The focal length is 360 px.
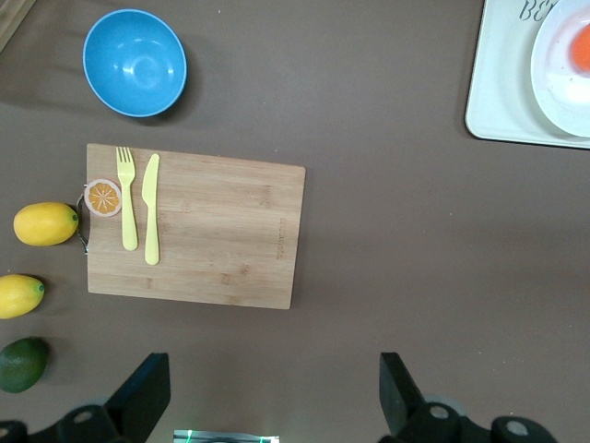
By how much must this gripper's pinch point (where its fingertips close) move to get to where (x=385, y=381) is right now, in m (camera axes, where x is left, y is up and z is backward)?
(-0.044, 0.002, 0.026)

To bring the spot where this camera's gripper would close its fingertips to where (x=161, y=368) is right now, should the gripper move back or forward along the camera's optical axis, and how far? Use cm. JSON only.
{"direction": "back", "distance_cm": 2.1}

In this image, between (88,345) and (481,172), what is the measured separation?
28.49 inches

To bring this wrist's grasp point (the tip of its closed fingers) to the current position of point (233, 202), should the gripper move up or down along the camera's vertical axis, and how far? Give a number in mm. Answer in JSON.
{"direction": "up", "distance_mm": 98}

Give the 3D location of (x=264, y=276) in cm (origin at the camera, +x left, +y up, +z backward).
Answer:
(5.5, -8.3, -58.5)

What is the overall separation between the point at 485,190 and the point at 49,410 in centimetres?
84.6

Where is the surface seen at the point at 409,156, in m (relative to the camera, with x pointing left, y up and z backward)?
(-0.179, 0.111, -0.572)

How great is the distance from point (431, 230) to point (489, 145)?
0.16 meters

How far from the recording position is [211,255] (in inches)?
22.54

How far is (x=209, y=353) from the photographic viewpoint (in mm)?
621

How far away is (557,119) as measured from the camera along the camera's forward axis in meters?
0.57

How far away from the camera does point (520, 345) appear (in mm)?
653

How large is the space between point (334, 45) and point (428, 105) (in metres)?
0.17

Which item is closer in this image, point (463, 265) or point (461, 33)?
point (461, 33)

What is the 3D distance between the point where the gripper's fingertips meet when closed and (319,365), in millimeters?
512

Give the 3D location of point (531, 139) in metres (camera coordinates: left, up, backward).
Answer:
(-0.380, 0.139, -0.576)

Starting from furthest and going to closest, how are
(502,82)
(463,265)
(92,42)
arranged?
(463,265), (502,82), (92,42)

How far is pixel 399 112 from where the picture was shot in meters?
0.56

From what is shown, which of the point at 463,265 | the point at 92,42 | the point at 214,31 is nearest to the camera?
the point at 92,42

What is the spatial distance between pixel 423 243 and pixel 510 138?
0.22 metres

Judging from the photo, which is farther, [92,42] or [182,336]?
[182,336]

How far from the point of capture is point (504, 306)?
0.64m

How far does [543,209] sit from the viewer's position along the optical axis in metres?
0.60

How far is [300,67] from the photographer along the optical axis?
53.4 cm

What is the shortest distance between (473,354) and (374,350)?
7.32 inches

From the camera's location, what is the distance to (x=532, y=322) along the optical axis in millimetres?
644
